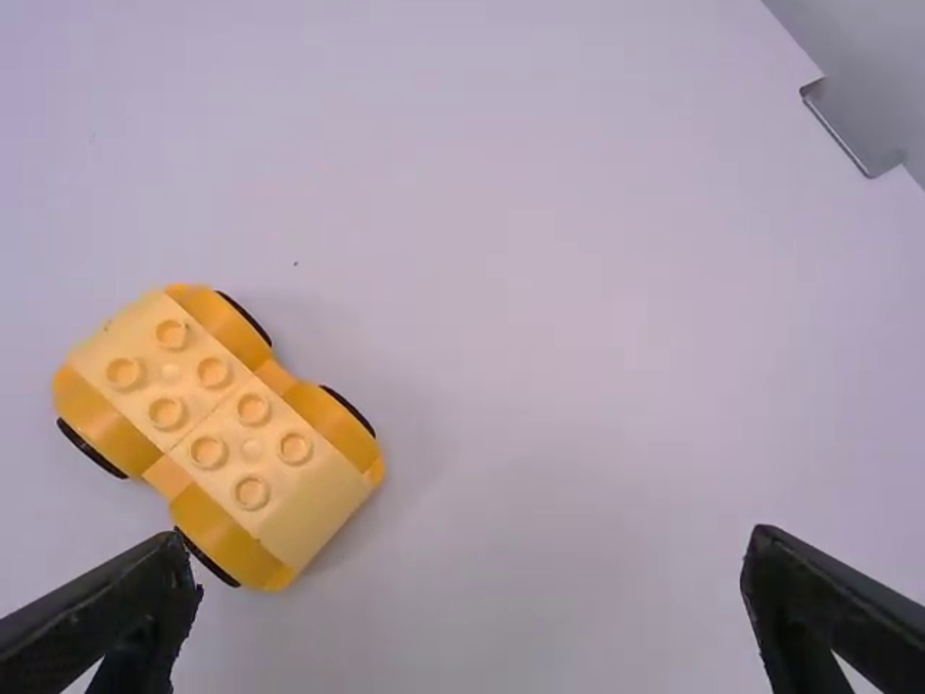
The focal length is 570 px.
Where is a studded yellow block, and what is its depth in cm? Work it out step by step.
Pixel: (178, 393)
Edge pixels: (105, 327), (333, 533)
Size in pixels = sqrt((333 - 105)^2 + (533 - 327)^2) = 307 px
Real size ≈ 8.7 cm
Distance = focal length * real size / size in pixels = 570 * 8.7 / 307 = 16.2 cm
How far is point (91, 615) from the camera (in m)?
0.071
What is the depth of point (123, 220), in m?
0.209
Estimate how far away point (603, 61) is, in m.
0.289
